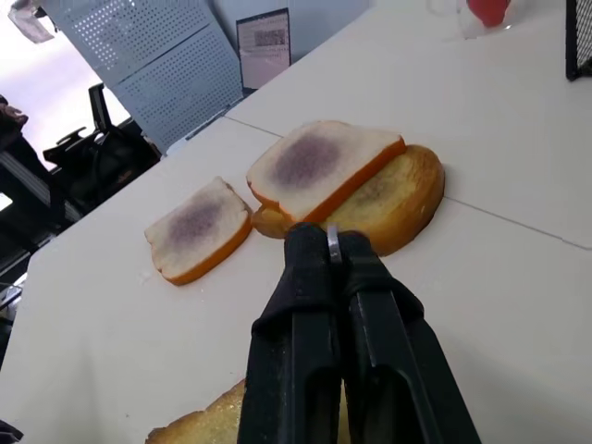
<question>I want to know how far the point at (326, 152) is from the camera.</question>
<answer>Depth: 13.2 in.</answer>
<question>the point at (251, 98) or the point at (412, 182) nearer to camera</question>
<answer>The point at (412, 182) is nearer the lens.</answer>
<question>Work out how far the point at (19, 339) is from the camera's viewpoint.</question>
<answer>Roughly 16.2 in from the viewpoint.</answer>
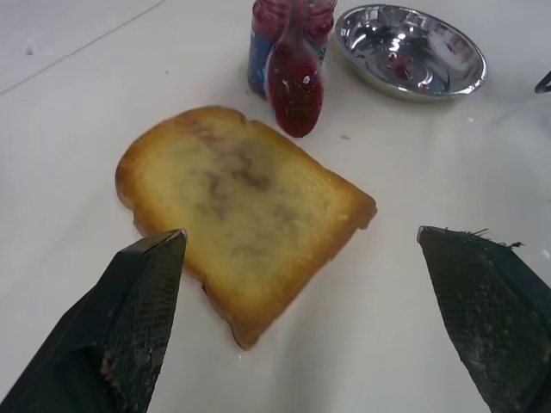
<question>I want to know how far the point at (157, 199) is from the camera.</question>
<answer>Depth: 7.3 in.</answer>
<question>the point at (239, 83) or the point at (282, 148) nearer to camera</question>
<answer>The point at (282, 148) is nearer the lens.</answer>
<question>Work out how far the point at (153, 367) is from the camera's viewpoint.</question>
<answer>Roughly 3.0 in from the viewpoint.</answer>
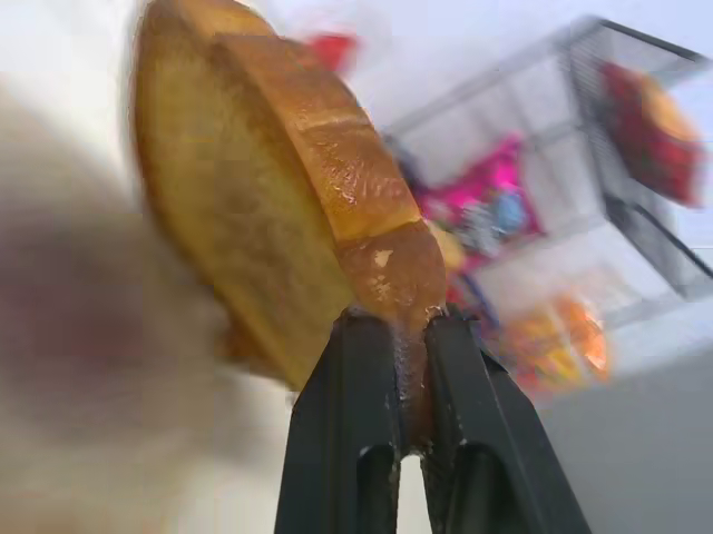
<question>I want to know how far the point at (457, 116) is from the camera.</question>
<answer>Depth: 25.7 in.</answer>
<question>the point at (474, 340) or the point at (187, 247) nearer to camera</question>
<answer>The point at (474, 340) is nearer the lens.</answer>
<question>Work out how far the point at (431, 358) is from the camera's viewpoint.</question>
<answer>Roughly 2.9 in from the viewpoint.</answer>
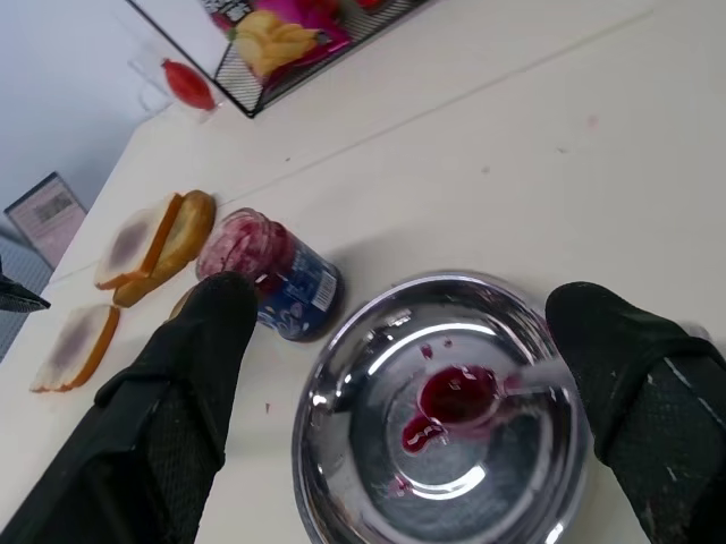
<question>I want to know how far the point at (638, 320) is from the camera.</question>
<answer>Depth: 2.9 in.</answer>
<question>the point at (184, 348) or the point at (353, 393) nearer to camera</question>
<answer>The point at (184, 348) is nearer the lens.</answer>
<question>Work out how far the point at (497, 508) is from the camera's viewpoint.</question>
<answer>Roughly 6.9 in from the viewpoint.</answer>
